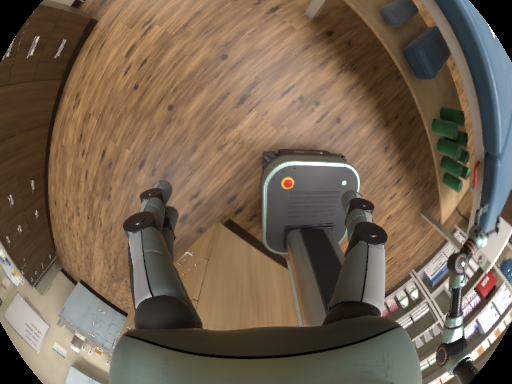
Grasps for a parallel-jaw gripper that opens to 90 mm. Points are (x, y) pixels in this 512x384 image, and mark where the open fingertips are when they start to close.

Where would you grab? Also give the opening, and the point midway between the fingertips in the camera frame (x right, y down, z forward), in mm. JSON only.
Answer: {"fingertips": [[287, 193], [288, 173]], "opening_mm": 80, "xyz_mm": [117, -31, 630]}

